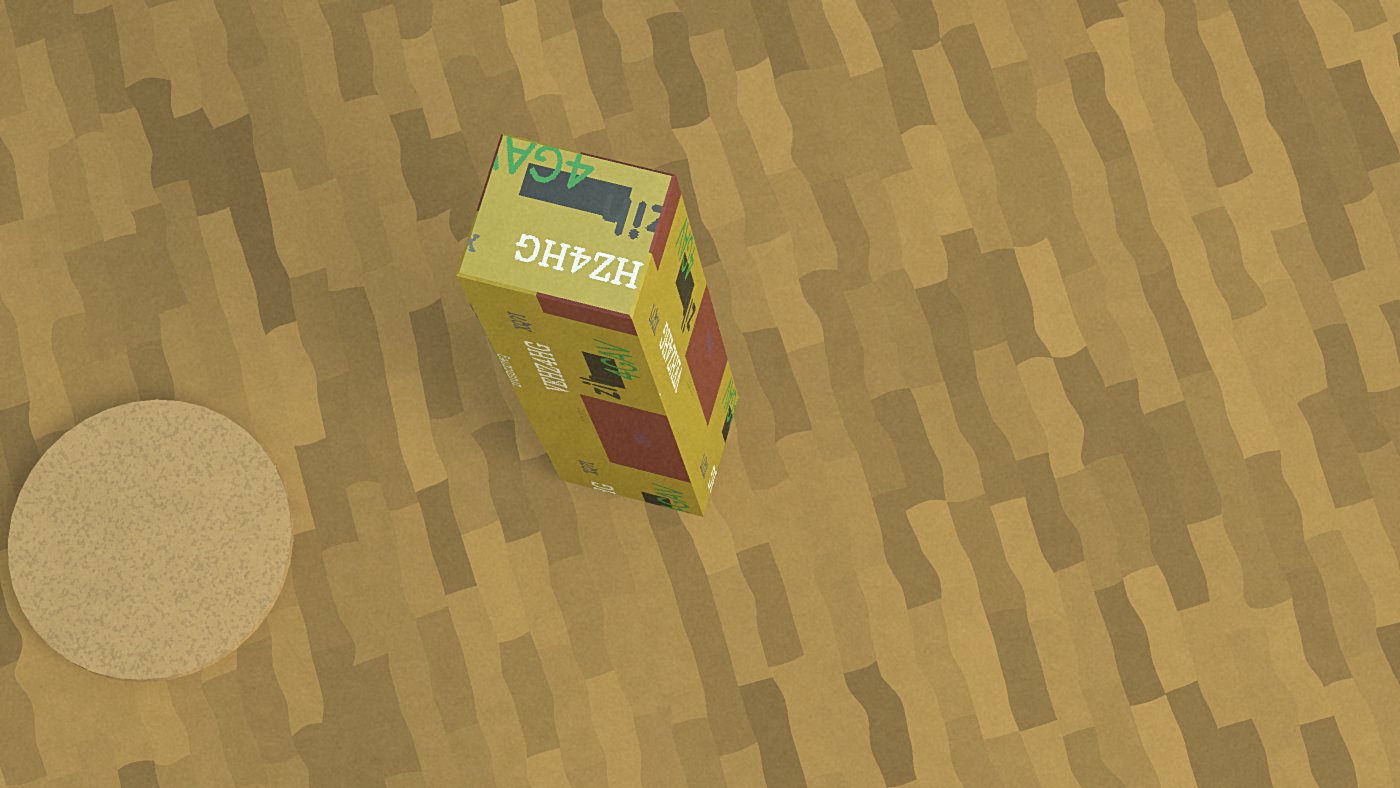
Edge to edge, the coaster spans 0.087 m.
The distance between the lens and the coaster is 0.973 m.
The box sits 0.788 m from the camera.
